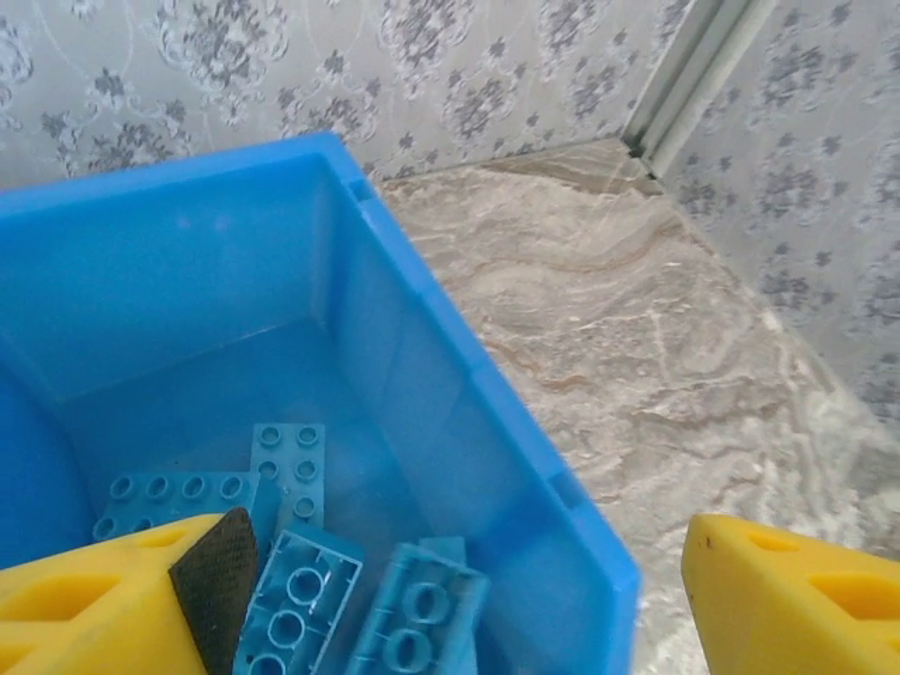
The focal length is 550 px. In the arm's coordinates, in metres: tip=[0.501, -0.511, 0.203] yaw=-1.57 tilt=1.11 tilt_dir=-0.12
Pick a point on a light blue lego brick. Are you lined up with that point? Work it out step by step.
Light blue lego brick: pixel (429, 601)
Spot straight below the gripper: (375, 653)
Error right in the picture ≈ 0.018 m
Error up in the picture ≈ 0.018 m
Picture right, in the arm's axes = (cos(yaw), sin(yaw)) = (cos(-1.57), sin(-1.57)) = (0.001, -1.000)
Picture up, in the arm's axes = (-sin(yaw), cos(yaw)) = (1.000, 0.001)
Move = error right × picture right + error up × picture up = 0.018 × (0.001, -1.000) + 0.018 × (1.000, 0.001) = (0.018, -0.018) m
New position = tip + move = (0.501, -0.511) + (0.018, -0.018) = (0.519, -0.529) m
Distance to move = √(0.018² + (-0.018)²) = 0.025 m
Lined up (within 0.02 m)? 0.025 ≥ 0.02, so no
